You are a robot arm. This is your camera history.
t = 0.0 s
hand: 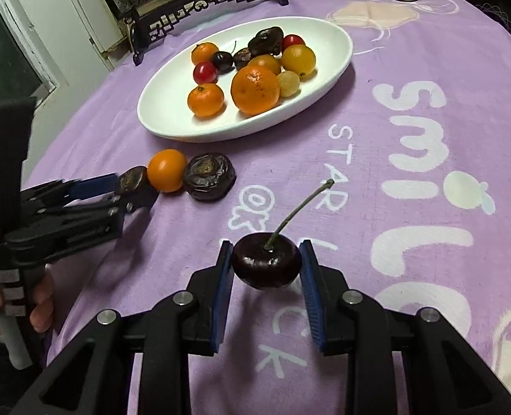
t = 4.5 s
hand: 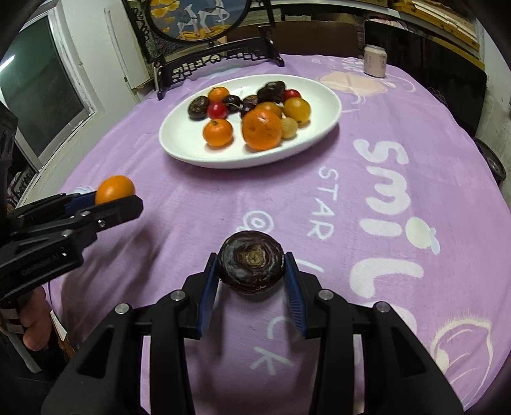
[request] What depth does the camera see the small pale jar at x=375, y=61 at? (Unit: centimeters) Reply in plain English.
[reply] The camera is 32 centimeters from the small pale jar at x=375, y=61.
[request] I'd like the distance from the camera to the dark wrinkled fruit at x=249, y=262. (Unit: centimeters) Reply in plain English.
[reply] 11 centimeters, roughly.
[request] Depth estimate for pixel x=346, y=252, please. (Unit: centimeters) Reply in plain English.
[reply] Maybe 14 centimeters.
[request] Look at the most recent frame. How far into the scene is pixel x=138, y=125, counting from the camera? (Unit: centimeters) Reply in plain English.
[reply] Around 37 centimeters.
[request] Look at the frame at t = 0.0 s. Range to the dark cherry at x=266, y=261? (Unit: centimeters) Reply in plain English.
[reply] 10 centimeters.
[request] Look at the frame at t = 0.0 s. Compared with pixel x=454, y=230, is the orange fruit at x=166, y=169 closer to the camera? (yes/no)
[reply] No
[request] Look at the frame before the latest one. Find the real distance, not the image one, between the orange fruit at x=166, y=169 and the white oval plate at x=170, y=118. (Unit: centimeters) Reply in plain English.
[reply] Somewhere around 11 centimeters.
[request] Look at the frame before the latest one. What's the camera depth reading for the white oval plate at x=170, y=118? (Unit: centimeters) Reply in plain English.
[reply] Looks like 27 centimeters.
